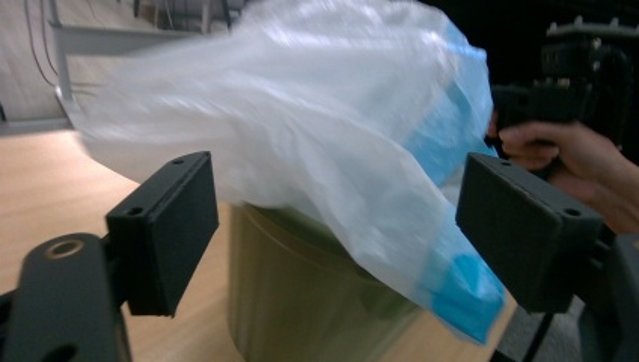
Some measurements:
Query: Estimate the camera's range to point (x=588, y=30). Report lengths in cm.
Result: Point (x=588, y=30) has a depth from the camera of 28.5cm.
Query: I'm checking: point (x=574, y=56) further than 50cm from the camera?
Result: no
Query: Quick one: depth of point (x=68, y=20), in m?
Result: From where the picture was taken, point (x=68, y=20) is about 2.690m away.
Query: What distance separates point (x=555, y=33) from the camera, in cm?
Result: The estimated depth of point (x=555, y=33) from the camera is 31.5cm.
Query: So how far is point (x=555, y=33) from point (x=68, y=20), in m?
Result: Point (x=555, y=33) and point (x=68, y=20) are 3.519m apart.
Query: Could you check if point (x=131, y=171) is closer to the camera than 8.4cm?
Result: no
